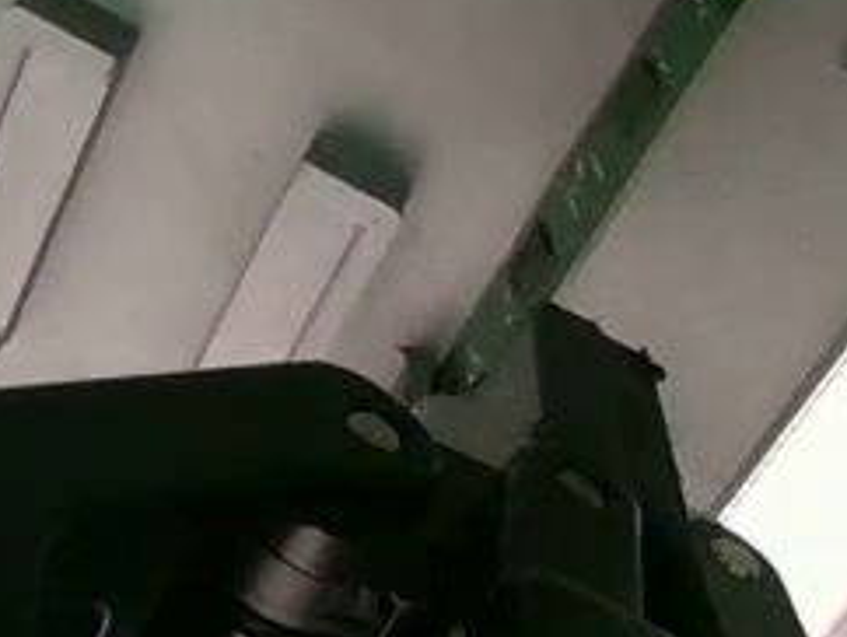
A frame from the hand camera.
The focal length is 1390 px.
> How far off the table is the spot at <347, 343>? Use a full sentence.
Measured up from the table, the spot at <347, 343> is at 0.000 m.
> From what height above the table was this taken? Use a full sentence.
The camera is 0.216 m above the table.
